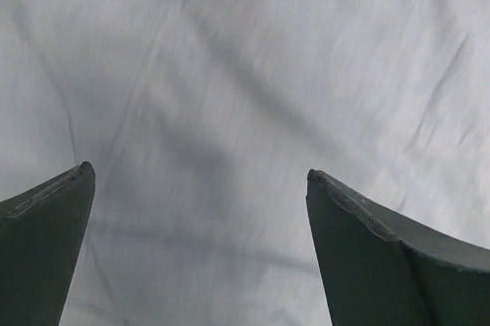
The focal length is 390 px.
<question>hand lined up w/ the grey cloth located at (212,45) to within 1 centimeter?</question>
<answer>No.</answer>
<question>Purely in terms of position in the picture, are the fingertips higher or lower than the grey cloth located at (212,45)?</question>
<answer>Lower.</answer>
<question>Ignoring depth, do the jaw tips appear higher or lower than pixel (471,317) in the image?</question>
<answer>Higher.</answer>
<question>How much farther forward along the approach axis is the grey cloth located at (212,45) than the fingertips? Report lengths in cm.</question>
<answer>10.9 centimeters.</answer>
